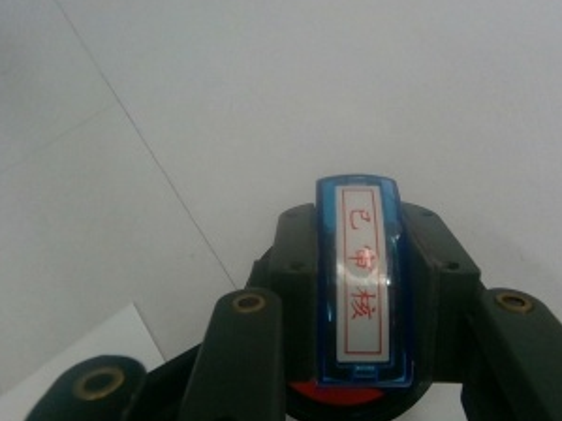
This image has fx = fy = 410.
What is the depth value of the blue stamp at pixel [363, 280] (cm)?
It's roughly 8.3 centimetres from the lens.

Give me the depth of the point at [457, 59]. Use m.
It's 0.181 metres away.

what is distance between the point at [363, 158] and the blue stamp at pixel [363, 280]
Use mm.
About 95 millimetres, straight-line.

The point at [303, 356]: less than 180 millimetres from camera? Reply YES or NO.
YES

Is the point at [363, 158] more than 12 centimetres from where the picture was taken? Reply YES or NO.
YES

